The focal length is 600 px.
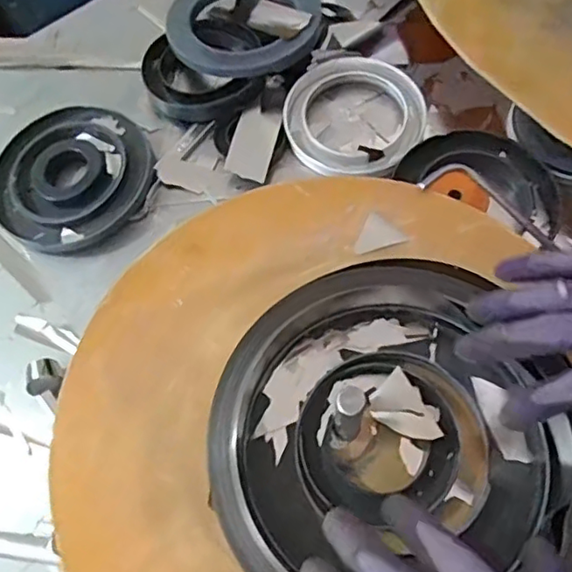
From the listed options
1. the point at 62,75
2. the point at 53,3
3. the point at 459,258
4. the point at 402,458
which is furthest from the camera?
the point at 53,3

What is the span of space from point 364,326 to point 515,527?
0.161 m

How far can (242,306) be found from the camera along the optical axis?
1.524 ft

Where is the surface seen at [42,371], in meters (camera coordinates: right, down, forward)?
(-0.503, 0.176, 1.236)

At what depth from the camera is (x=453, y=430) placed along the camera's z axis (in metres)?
0.404

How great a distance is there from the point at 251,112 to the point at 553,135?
27.2cm

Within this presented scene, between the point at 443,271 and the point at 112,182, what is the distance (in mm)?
325

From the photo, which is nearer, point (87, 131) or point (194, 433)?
point (194, 433)

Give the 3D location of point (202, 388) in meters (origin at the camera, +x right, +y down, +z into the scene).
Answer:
(-0.061, 0.075, 0.438)

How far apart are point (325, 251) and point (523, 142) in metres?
0.223

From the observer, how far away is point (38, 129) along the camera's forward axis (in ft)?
1.948

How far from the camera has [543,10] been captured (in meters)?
0.548

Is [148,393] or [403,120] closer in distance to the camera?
[148,393]

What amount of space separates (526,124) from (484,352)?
0.884 feet

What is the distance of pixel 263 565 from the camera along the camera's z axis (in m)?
0.345

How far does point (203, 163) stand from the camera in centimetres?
57.5

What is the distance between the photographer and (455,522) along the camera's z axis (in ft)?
1.270

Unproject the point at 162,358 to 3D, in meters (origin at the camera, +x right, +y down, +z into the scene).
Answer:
(-0.093, 0.054, 0.448)

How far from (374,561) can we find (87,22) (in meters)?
0.617

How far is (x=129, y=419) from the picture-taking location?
42.5cm

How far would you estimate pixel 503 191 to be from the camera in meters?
0.543

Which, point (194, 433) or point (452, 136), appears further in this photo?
point (452, 136)

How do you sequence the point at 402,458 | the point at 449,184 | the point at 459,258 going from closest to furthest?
1. the point at 402,458
2. the point at 459,258
3. the point at 449,184
